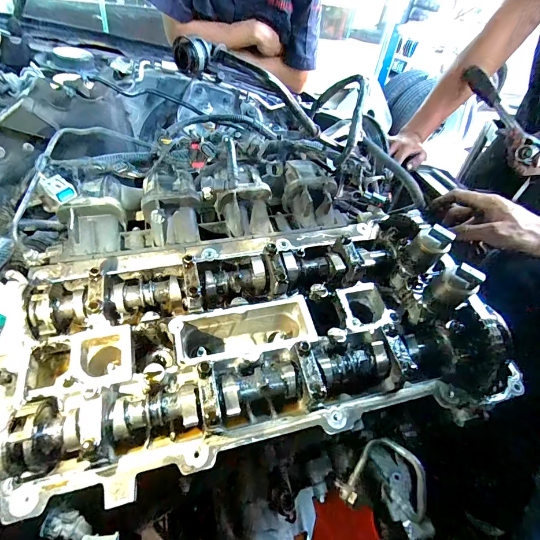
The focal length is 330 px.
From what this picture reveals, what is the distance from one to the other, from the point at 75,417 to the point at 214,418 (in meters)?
0.117

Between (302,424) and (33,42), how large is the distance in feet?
3.171

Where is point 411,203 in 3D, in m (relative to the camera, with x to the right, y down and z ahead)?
(0.207, -0.098, 0.485)

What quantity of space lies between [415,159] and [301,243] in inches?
18.23

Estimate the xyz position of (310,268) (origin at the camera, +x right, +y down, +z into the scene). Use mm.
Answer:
(47, -3, 394)

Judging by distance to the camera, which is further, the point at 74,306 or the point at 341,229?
the point at 341,229

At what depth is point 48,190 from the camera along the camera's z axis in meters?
0.348

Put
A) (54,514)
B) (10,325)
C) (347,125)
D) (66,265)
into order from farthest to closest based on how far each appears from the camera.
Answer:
(347,125) → (66,265) → (10,325) → (54,514)

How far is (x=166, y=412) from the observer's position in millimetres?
291

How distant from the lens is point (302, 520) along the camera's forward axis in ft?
1.789

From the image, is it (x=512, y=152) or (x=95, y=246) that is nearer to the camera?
(x=95, y=246)

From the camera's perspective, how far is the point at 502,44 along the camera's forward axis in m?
0.649

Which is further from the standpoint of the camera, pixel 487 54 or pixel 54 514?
pixel 487 54

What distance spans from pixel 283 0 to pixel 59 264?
2.787ft

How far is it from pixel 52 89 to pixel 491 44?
0.799 m

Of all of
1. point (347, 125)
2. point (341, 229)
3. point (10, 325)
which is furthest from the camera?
point (347, 125)

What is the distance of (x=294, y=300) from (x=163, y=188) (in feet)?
0.696

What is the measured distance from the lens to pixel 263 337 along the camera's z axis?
41.4 cm

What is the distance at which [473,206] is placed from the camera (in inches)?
18.60

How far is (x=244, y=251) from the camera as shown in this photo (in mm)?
405

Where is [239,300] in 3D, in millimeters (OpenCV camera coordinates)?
(-34, 33, 367)

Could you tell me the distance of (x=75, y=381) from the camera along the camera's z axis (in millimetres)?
296

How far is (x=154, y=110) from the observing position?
0.710 metres
